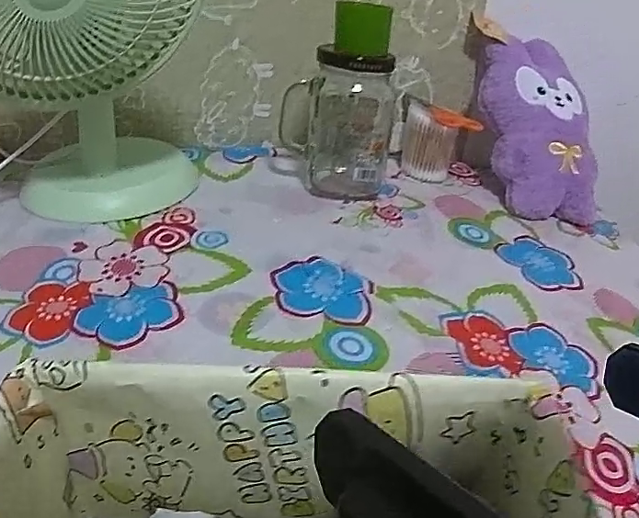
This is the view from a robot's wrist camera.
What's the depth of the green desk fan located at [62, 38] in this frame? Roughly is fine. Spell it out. Three hundred forty-two millimetres
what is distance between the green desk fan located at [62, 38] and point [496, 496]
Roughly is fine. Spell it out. Three hundred seventy-three millimetres
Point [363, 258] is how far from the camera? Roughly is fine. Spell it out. Four hundred fifty-one millimetres
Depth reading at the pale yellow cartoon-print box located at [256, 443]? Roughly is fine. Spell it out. One hundred eighty-nine millimetres
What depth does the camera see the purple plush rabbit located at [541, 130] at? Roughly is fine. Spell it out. Five hundred fifty-nine millimetres
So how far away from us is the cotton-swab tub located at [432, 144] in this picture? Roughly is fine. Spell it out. Five hundred ninety-three millimetres
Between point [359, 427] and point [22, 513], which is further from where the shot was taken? Point [22, 513]
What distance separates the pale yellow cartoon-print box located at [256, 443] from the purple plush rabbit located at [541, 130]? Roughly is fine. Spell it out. Four hundred ninety-five millimetres
